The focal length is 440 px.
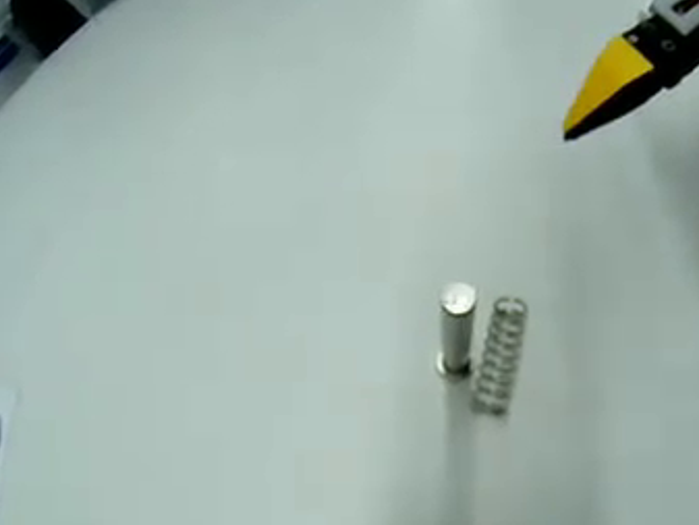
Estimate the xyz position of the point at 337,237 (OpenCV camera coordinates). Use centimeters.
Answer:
(-0.7, -1.3, 23.8)

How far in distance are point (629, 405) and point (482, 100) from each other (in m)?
0.225

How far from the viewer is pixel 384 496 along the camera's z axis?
6.20 inches

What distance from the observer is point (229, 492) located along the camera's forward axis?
6.74 inches

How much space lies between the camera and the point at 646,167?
0.233m

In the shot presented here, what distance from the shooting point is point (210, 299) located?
233mm

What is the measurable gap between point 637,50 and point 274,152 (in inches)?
8.85

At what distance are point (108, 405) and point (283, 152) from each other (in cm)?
18.9

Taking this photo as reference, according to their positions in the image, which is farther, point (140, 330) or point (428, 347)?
point (140, 330)

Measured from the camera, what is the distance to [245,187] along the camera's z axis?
279 mm

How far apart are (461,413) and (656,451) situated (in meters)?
0.090

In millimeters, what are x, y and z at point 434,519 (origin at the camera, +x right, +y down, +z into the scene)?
(31, 99, 148)

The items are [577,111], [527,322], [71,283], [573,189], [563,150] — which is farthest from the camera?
[71,283]

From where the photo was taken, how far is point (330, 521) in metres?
0.156

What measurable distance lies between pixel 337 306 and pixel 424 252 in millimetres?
51

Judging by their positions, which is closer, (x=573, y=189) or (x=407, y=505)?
(x=407, y=505)

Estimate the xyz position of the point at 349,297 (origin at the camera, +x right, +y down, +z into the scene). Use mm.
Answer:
(0, 17, 214)

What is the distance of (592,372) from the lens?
0.551 ft

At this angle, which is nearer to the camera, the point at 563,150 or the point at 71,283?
the point at 563,150

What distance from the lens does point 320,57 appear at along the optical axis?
14.48 inches

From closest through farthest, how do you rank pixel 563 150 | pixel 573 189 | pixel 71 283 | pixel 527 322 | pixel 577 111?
pixel 577 111 < pixel 527 322 < pixel 573 189 < pixel 563 150 < pixel 71 283

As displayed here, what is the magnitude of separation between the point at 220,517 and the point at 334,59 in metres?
0.349

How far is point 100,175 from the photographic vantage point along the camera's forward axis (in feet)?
1.128
